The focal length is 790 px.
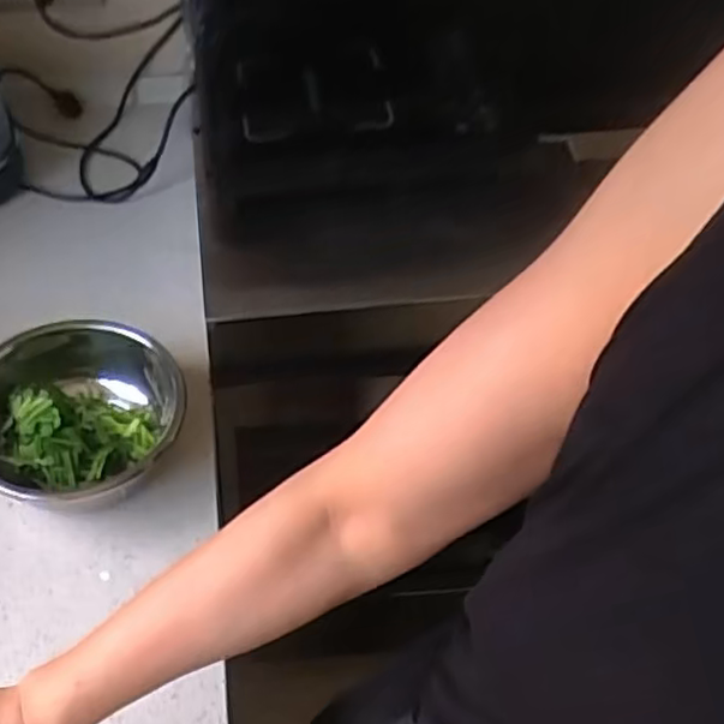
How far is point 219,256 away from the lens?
3.531 ft

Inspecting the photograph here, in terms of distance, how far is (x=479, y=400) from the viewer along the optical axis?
0.355 m

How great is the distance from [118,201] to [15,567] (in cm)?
63.5

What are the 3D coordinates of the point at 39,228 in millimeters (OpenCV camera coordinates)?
(-445, -171, 1094)

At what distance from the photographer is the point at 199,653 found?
17.01 inches

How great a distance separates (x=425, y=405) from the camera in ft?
1.259

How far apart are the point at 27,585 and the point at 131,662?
350 mm

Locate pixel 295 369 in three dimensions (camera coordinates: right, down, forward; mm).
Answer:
(-85, 19, 978)

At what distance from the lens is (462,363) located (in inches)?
14.46

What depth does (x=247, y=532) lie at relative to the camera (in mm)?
442

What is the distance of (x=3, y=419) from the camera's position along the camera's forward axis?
2.669ft

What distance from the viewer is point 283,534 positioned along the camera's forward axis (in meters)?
0.432

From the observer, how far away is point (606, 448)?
0.904ft

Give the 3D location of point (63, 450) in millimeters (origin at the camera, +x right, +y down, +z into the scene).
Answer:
(-302, 90, 761)
